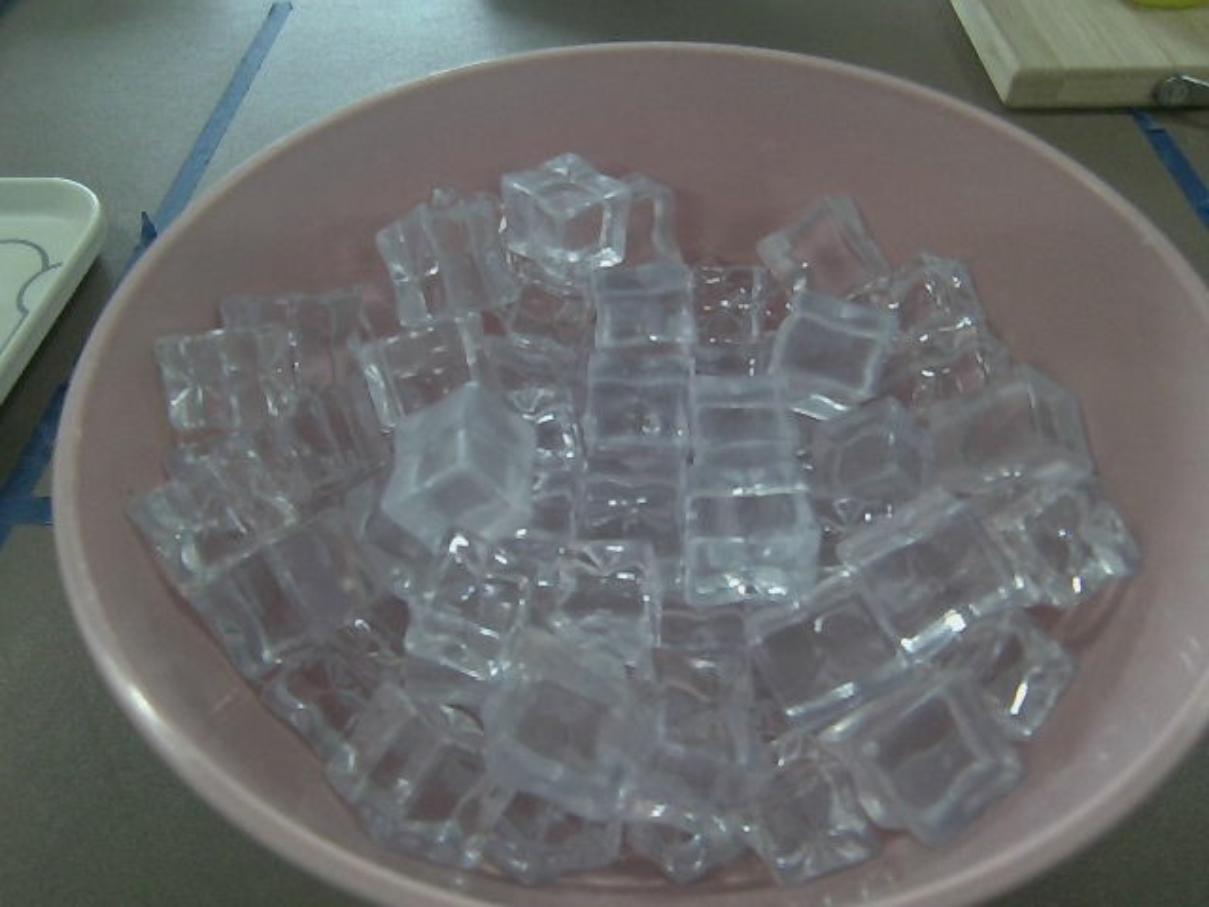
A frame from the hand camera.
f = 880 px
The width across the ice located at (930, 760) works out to 2.6 cm.
